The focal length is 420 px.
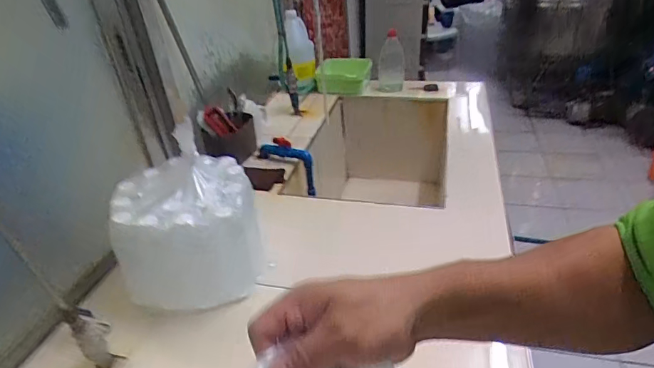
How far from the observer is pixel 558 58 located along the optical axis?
98.93 inches

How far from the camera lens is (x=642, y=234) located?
324 millimetres

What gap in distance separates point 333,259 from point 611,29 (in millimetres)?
2258

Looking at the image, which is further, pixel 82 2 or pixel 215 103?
pixel 215 103

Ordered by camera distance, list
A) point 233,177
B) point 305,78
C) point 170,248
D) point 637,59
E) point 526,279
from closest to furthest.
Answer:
point 526,279
point 170,248
point 233,177
point 305,78
point 637,59

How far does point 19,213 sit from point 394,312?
0.772 m

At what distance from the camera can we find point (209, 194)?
694 mm

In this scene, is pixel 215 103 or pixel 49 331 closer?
pixel 49 331

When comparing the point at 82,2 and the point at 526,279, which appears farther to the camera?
the point at 82,2

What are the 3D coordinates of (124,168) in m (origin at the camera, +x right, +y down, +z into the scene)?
(-0.425, -0.032, 0.888)

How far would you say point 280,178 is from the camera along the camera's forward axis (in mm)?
1040

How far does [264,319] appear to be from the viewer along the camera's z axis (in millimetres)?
310

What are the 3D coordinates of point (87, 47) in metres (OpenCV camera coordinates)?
(-0.430, -0.245, 0.760)

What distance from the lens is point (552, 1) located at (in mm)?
2116

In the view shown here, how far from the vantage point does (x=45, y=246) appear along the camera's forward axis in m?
0.790

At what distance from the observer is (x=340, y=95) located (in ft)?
4.599

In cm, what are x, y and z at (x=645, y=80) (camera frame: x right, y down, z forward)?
(172.7, -55.8, 229.4)

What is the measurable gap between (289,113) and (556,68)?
196.0 cm

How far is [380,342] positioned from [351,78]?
120.0 centimetres

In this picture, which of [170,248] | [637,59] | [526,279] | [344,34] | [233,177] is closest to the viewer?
[526,279]

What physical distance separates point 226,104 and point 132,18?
0.339 m

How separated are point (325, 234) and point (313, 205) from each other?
0.096m

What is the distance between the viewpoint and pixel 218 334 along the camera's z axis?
2.464ft
